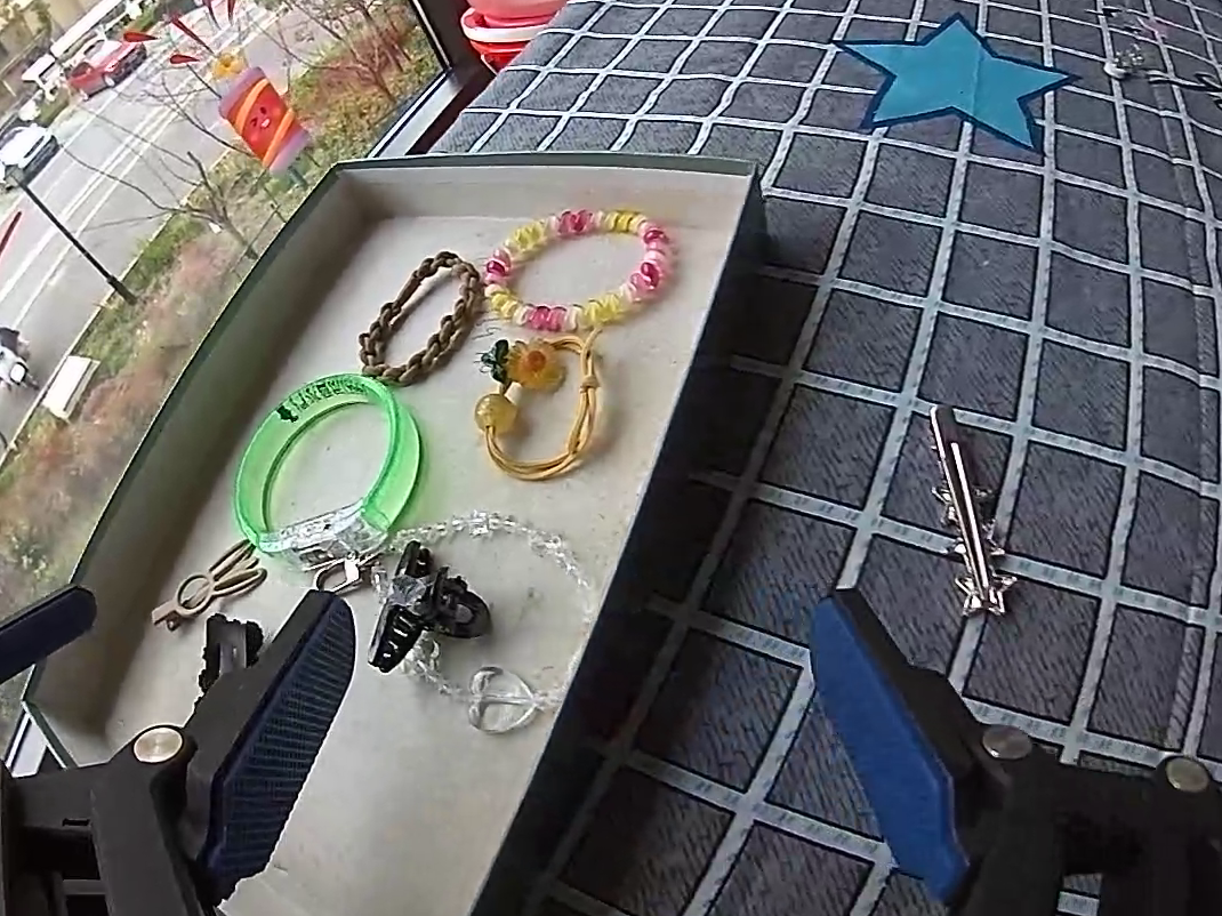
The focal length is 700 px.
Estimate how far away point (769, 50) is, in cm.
33.0
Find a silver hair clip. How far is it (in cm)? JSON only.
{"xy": [982, 588], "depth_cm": 16.2}
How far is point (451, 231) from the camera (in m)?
0.309
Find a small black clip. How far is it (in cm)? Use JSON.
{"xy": [429, 599], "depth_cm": 19.2}
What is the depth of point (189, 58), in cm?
77.2
